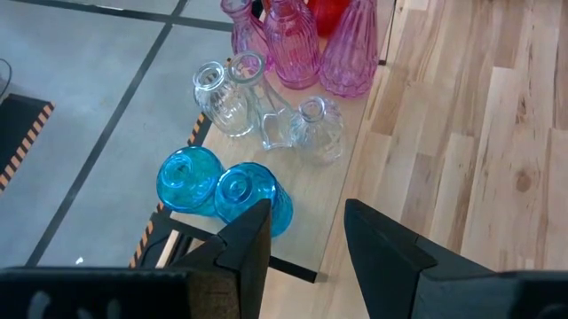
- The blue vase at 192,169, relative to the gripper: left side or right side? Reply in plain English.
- To line up with the blue vase at 192,169, the gripper must shift left.
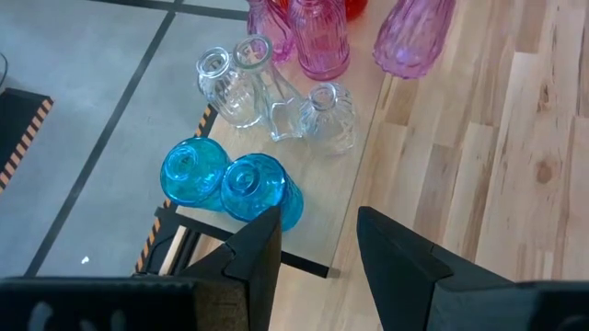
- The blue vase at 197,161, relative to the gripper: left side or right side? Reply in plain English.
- To line up with the blue vase at 197,161, the gripper must shift left.
